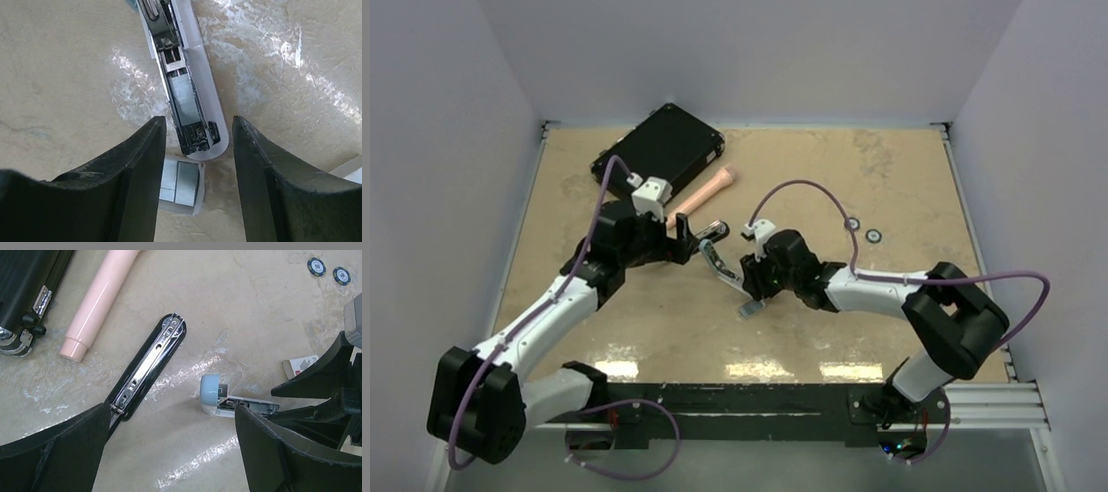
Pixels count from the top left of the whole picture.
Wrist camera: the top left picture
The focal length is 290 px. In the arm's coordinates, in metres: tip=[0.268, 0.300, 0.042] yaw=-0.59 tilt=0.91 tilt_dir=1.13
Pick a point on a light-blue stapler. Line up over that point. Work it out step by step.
Light-blue stapler: at (168, 54)
Spot straight below the gripper: (200, 121)
Gap right in the picture ≈ -0.017 m
Gap up in the picture ≈ 0.036 m
Picture right, in the arm's axes = (cos(yaw), sin(yaw)) = (cos(-0.59), sin(-0.59)) = (0.831, -0.556)
Picture up, in the arm's axes = (-sin(yaw), cos(yaw)) = (0.556, 0.831)
Move = gap right × picture right + gap up × picture up = -0.017 × (0.831, -0.556) + 0.036 × (0.556, 0.831) = (0.006, 0.039) m
Goal = tip + move = (0.268, 0.300) + (0.006, 0.039) = (0.274, 0.339) m
Distance to move = √(0.006² + 0.039²) = 0.039 m
Lined up to begin with (within 0.02 m)? 0.039 ≥ 0.02, so no
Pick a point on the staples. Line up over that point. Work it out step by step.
Staples: at (180, 181)
Spot straight below the gripper: (200, 121)
Gap right in the picture ≈ -0.017 m
Gap up in the picture ≈ -0.038 m
Picture right, in the arm's axes = (cos(yaw), sin(yaw)) = (cos(-0.59), sin(-0.59)) = (0.831, -0.556)
Picture up, in the arm's axes = (-sin(yaw), cos(yaw)) = (0.556, 0.831)
Move = gap right × picture right + gap up × picture up = -0.017 × (0.831, -0.556) + (-0.038) × (0.556, 0.831) = (-0.035, -0.022) m
Goal = tip + move = (0.268, 0.300) + (-0.035, -0.022) = (0.233, 0.278) m
Distance to move = √((-0.035)² + (-0.022)²) = 0.041 m
Lined up to begin with (within 0.02 m)? 0.041 ≥ 0.02, so no
